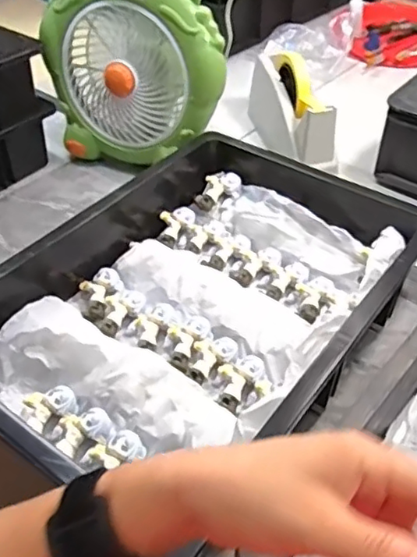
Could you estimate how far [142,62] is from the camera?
75.7 cm

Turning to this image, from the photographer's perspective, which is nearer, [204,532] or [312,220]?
[204,532]

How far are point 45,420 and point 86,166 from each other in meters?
0.44

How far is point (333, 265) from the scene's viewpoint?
2.064ft

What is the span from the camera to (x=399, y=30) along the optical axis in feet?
3.69

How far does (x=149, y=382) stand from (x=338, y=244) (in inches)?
10.52

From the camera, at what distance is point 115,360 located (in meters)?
0.51

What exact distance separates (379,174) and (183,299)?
360 millimetres

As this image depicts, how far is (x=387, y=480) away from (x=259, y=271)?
39.7 cm

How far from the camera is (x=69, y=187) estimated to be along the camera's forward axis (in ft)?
2.63

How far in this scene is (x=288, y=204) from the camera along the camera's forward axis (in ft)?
2.14

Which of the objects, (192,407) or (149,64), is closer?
(192,407)

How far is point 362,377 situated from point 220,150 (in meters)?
0.33

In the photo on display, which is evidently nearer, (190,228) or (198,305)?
(198,305)

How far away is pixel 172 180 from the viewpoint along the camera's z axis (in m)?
0.71

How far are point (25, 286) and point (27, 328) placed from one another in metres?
0.10

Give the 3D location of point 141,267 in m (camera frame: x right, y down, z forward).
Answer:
(-0.073, -0.012, 0.628)

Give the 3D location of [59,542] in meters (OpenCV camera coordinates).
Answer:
(-0.068, 0.121, 0.264)

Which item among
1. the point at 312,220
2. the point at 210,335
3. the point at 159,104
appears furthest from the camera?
the point at 159,104

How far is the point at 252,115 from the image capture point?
91.0cm

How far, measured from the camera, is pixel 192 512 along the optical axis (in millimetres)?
251

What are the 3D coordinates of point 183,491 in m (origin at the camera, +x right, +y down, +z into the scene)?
(-0.011, 0.093, 0.251)

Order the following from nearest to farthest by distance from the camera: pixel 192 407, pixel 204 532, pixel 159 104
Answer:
pixel 204 532 → pixel 192 407 → pixel 159 104
